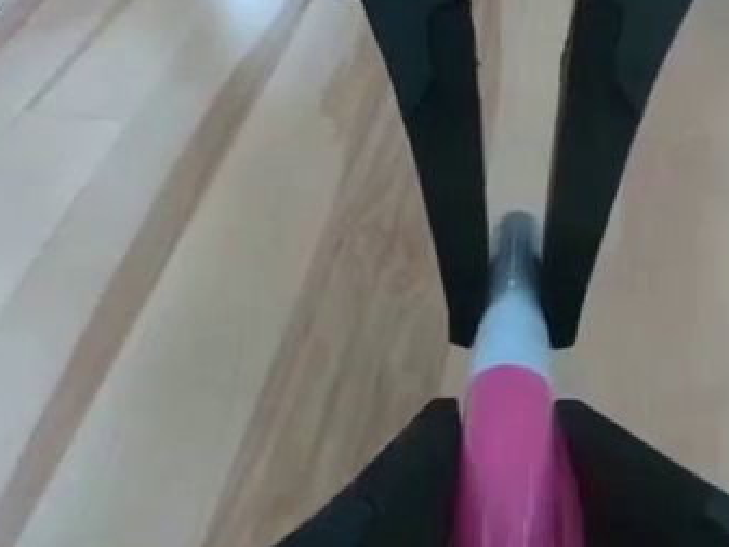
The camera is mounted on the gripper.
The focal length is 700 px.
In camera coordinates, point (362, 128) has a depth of 25 centimetres.
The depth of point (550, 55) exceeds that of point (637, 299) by 8 centimetres.
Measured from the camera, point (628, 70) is 11 centimetres away.
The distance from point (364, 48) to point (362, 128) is 5 centimetres.
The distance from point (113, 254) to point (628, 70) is 17 centimetres.
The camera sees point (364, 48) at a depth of 28 centimetres.
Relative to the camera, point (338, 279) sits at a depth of 21 centimetres.
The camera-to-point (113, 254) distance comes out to 23 centimetres.
